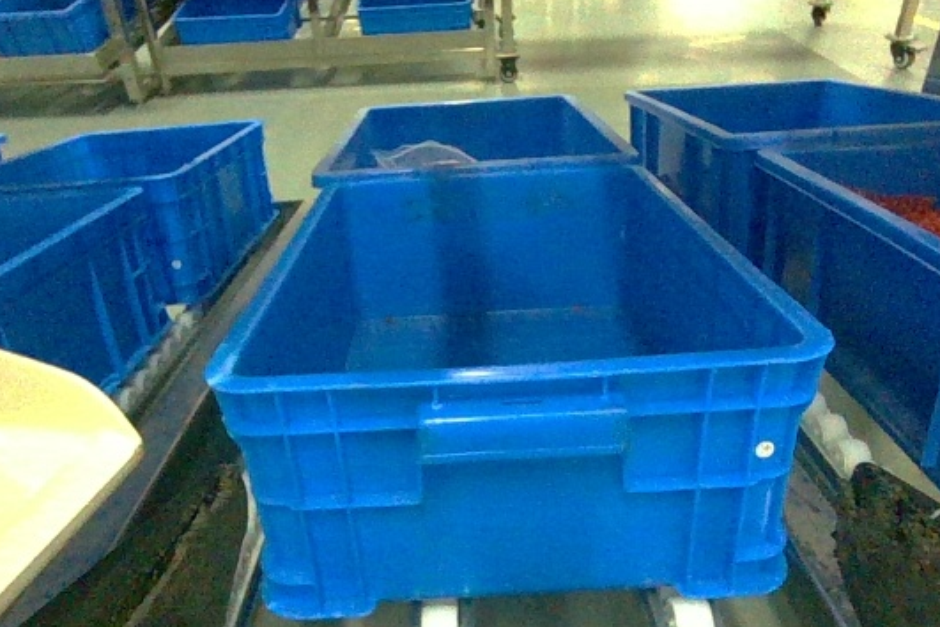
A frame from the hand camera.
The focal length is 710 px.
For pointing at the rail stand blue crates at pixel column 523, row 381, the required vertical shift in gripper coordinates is down.
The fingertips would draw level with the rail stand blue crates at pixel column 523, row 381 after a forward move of 203 mm.
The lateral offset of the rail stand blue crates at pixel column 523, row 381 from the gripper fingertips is 19 mm right.
